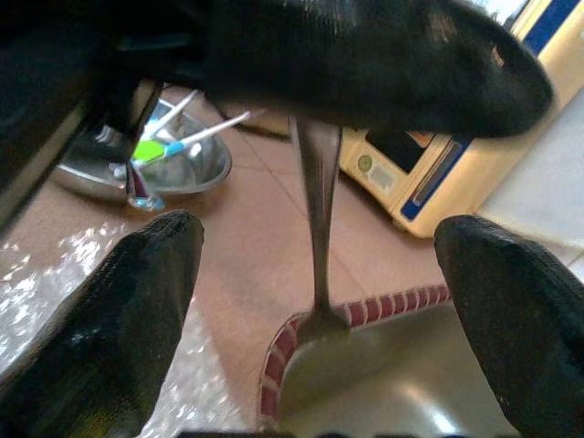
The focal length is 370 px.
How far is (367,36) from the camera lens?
6.0 cm

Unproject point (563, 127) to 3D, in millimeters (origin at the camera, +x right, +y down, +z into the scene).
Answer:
(272, -88, 361)

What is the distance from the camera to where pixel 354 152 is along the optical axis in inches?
16.93

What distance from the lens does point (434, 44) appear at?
0.210 feet

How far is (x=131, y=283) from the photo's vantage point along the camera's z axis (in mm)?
63

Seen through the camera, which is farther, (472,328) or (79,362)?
(472,328)

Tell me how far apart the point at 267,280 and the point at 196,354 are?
0.277 feet

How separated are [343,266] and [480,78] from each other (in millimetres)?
258

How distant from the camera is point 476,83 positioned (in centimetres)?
6.8

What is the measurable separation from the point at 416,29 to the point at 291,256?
0.239 meters

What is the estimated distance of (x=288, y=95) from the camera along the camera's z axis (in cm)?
6.1

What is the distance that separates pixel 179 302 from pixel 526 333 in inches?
2.80

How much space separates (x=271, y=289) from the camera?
0.249 meters

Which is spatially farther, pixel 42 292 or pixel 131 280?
pixel 42 292

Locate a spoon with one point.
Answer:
(317, 232)

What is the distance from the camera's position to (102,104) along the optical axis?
6.3cm

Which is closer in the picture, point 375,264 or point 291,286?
point 291,286

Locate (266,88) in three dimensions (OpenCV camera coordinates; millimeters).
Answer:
(-4, -21, 60)
